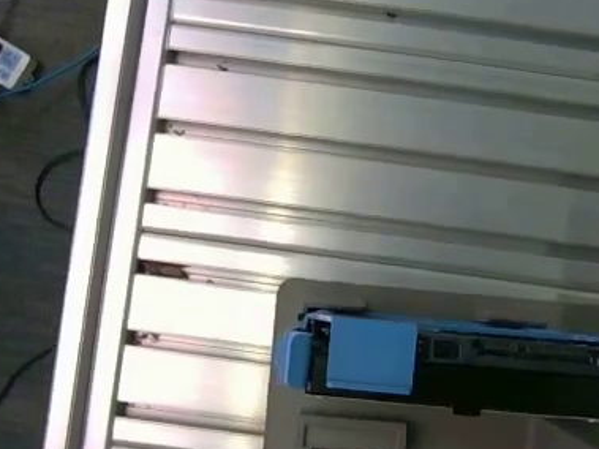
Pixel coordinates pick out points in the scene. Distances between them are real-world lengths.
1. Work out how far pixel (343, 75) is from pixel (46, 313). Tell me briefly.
That's roughly 102.0 cm.
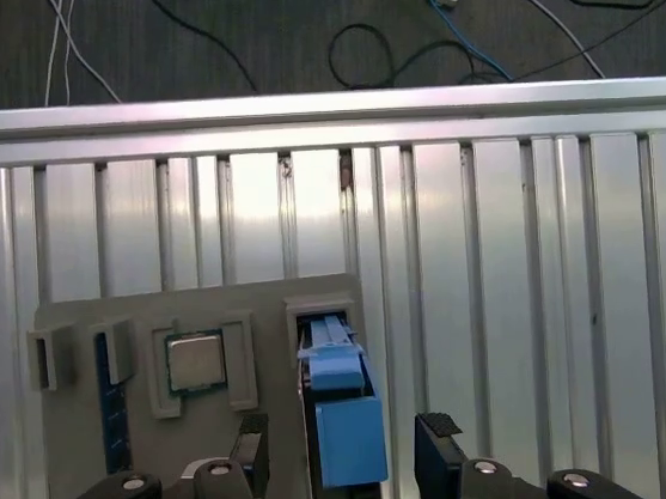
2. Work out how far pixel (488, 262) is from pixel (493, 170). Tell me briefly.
That's roughly 6.1 cm.
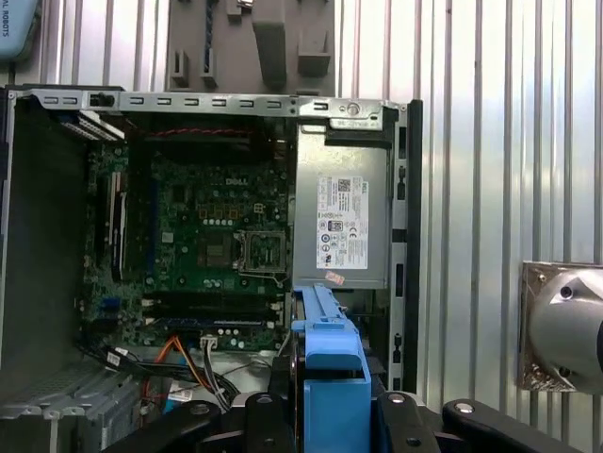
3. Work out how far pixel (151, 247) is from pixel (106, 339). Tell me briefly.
That's roughly 11.8 cm.
